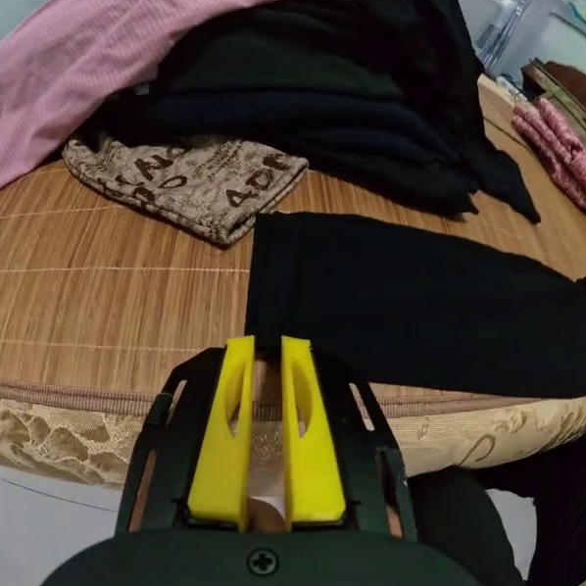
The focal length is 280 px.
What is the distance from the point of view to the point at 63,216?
0.894ft

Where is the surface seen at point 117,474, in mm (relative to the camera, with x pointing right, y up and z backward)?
(-182, -182, -205)

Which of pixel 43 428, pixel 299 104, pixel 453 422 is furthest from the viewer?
pixel 299 104

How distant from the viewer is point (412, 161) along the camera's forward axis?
391 mm

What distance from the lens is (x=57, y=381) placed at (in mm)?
192

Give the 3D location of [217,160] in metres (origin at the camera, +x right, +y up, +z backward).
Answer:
(-0.099, 0.187, -0.357)

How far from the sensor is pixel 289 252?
302 mm

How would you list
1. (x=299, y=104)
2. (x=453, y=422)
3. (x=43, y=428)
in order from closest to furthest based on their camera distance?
1. (x=43, y=428)
2. (x=453, y=422)
3. (x=299, y=104)

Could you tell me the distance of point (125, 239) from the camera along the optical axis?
0.277 metres

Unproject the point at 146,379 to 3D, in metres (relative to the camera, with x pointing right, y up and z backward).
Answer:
(-0.131, -0.074, -0.216)

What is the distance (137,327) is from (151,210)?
5.49 inches

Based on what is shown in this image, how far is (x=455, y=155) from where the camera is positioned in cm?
46.2

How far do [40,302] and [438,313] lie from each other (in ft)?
1.513

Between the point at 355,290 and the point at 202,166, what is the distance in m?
0.255

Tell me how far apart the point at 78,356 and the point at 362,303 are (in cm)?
29.5

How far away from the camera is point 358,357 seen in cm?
26.9

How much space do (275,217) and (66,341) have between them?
263mm

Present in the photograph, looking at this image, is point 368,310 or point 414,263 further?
point 414,263

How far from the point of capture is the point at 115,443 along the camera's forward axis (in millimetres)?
196

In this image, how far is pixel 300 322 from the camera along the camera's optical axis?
0.268m

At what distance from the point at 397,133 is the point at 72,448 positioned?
583mm

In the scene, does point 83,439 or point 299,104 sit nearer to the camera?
point 83,439
